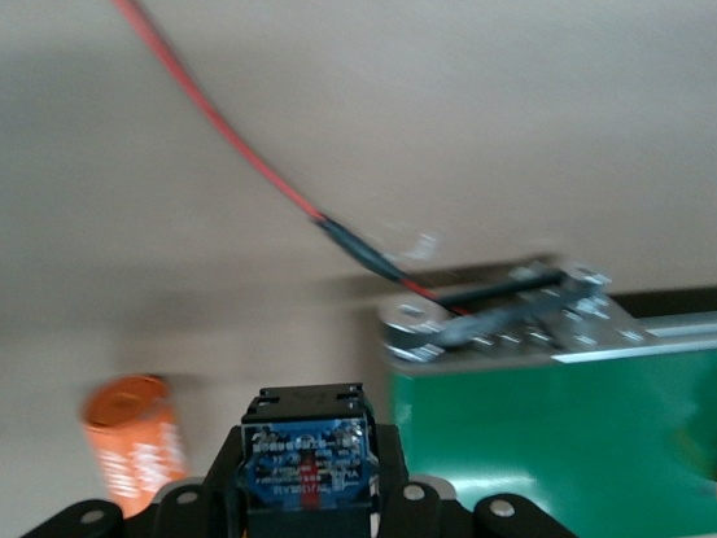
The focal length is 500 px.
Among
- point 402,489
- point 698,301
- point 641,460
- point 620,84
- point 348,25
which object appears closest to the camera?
point 402,489

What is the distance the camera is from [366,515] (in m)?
0.129

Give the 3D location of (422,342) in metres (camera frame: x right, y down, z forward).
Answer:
(0.029, 0.034, 0.231)

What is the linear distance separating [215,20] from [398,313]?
0.510 feet

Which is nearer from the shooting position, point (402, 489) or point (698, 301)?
point (402, 489)

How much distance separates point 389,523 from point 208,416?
0.244 meters

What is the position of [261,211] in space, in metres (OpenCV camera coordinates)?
(-0.051, -0.030, 0.262)

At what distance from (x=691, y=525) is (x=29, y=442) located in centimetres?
41.5

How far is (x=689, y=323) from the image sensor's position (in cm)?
26.8

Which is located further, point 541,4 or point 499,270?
point 499,270

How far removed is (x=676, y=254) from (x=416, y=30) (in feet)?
0.687

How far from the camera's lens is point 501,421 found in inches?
10.15

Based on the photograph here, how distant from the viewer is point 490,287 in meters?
0.261

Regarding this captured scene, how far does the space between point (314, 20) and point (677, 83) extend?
0.620ft

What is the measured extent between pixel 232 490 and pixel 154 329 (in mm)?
179

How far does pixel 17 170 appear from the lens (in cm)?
23.6

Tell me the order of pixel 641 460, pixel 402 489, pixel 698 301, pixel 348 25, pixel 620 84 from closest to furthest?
pixel 402 489
pixel 348 25
pixel 620 84
pixel 641 460
pixel 698 301

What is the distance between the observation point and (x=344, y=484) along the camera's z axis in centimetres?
12.9

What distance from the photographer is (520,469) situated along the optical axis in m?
0.274

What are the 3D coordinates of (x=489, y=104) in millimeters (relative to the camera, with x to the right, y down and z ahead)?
(66, -83, 253)

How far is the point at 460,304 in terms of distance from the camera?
250mm

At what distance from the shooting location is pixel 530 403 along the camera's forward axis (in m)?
0.255

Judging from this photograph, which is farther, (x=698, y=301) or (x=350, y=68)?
(x=698, y=301)
